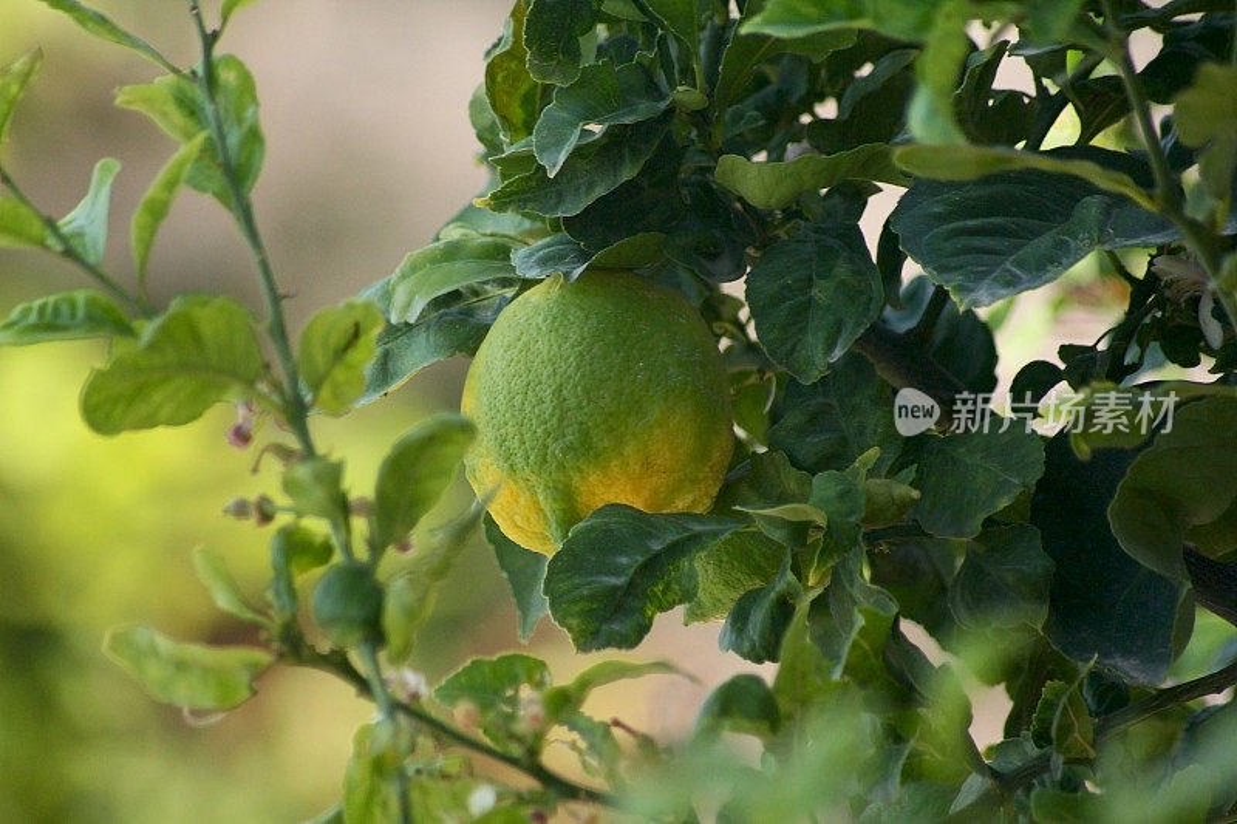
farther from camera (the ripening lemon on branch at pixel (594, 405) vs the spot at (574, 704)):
ripening lemon on branch at pixel (594, 405)
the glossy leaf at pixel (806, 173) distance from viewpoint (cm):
55.8
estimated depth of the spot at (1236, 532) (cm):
55.4
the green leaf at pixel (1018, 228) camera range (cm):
53.7
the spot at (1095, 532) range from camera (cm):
56.0
